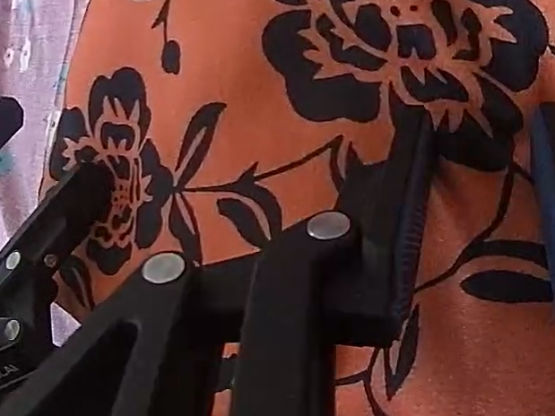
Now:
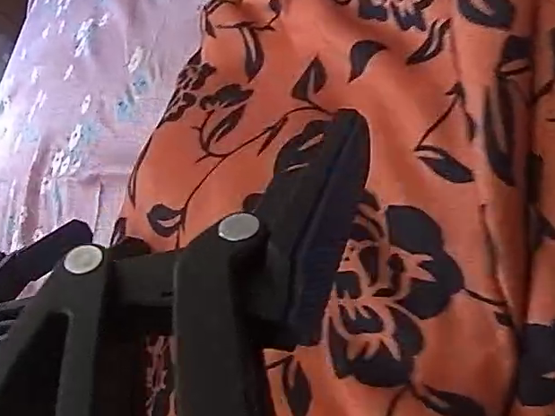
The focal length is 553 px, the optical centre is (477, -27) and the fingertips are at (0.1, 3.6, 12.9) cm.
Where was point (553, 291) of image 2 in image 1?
out of view
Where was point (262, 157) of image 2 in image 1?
out of view
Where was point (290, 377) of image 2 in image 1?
[341, 166]
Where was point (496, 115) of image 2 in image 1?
out of view
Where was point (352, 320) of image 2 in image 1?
[421, 84]
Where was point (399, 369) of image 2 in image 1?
[495, 149]
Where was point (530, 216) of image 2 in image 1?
out of view
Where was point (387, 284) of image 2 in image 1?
[467, 46]
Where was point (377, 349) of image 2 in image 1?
[462, 121]
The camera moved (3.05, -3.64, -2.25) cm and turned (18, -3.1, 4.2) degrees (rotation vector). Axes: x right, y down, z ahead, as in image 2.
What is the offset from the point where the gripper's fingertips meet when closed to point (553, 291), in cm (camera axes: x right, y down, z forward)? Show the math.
Match in image 1: out of view, so can't triangulate
Estimated depth ≈ 12.7 cm
Right of the camera ≈ 2.0 cm
Down from the camera ≈ 8.4 cm
Offset = (right, down, depth) − fingertips = (2.0, 8.4, 12.7) − (0.1, 3.6, 12.9) = (1.9, 4.8, -0.2) cm
Between the fingers? no
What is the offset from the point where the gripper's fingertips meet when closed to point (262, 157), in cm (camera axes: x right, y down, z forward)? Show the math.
Match in image 1: out of view, so can't triangulate
Estimated depth ≈ 17.9 cm
Right of the camera ≈ -7.7 cm
Down from the camera ≈ 6.6 cm
Offset = (right, down, depth) − fingertips = (-7.7, 6.6, 17.9) − (0.1, 3.6, 12.9) = (-7.8, 3.0, 5.0) cm
Between the fingers? no
